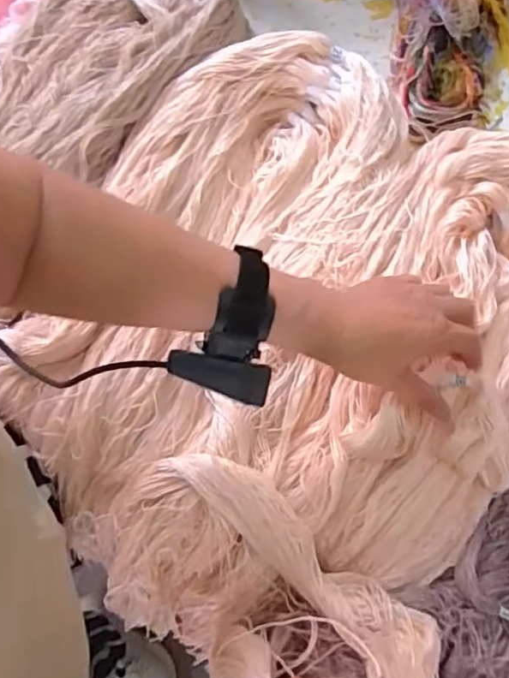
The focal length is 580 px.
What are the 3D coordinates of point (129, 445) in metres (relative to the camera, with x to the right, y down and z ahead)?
(-0.103, 0.089, 0.519)

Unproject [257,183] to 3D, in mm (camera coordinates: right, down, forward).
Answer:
(4, -146, 540)

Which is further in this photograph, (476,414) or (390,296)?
(476,414)

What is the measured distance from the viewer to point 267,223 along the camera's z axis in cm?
53.6

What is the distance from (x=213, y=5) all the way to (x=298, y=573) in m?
0.511

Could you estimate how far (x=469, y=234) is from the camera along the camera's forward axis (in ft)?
1.635

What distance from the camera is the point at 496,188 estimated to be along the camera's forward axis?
0.492m

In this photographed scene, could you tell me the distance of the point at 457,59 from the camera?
1.862 feet

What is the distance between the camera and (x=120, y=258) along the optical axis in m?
0.342

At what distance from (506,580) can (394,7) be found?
0.577 metres

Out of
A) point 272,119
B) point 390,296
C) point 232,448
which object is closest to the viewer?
point 390,296

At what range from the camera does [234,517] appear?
0.474 meters

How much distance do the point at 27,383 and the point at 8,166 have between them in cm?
24.3

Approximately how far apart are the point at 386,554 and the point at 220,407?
0.180 m

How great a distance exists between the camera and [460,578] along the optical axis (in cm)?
46.9

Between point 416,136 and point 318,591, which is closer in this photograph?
point 318,591

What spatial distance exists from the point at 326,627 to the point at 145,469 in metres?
0.189

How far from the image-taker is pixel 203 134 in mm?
537

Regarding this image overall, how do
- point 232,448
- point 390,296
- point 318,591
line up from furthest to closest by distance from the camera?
point 232,448, point 318,591, point 390,296

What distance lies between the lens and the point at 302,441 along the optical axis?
1.663 ft

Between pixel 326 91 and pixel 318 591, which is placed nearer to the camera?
pixel 318 591

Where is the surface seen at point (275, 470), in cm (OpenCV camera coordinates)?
(2.0, 11.0, 50.3)

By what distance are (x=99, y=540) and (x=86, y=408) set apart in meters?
0.117
